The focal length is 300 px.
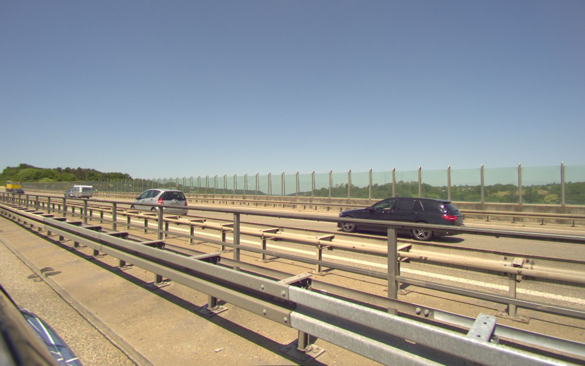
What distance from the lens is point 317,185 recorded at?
29098 mm

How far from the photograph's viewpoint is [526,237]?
8409mm

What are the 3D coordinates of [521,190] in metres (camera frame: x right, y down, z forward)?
(14.39, 0.50, 18.75)

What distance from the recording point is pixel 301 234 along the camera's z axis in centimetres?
1127

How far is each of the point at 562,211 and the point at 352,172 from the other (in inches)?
729

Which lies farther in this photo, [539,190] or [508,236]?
[539,190]

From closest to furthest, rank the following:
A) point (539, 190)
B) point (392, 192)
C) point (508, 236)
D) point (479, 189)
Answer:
1. point (508, 236)
2. point (539, 190)
3. point (479, 189)
4. point (392, 192)

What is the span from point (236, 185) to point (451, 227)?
29346mm

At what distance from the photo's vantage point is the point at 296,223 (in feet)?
53.0

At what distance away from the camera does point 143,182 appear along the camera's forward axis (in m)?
54.3

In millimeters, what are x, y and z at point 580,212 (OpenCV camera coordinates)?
(7507, 756, 7807)

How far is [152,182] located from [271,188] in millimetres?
28022

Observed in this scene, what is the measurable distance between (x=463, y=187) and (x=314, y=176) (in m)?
12.5

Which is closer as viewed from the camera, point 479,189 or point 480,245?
point 480,245

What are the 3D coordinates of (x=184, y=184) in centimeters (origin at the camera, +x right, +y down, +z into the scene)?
(-1532, 41, 4502)

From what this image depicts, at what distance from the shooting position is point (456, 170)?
21.1 m

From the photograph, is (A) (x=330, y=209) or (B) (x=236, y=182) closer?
(A) (x=330, y=209)

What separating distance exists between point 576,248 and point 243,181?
31209 mm

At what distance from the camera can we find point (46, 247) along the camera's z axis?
23.5ft

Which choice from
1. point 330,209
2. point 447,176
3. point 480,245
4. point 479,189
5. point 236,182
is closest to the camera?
point 480,245

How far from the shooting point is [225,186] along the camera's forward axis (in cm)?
3817

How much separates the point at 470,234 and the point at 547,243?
1.79m

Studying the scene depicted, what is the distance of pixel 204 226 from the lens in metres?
7.15
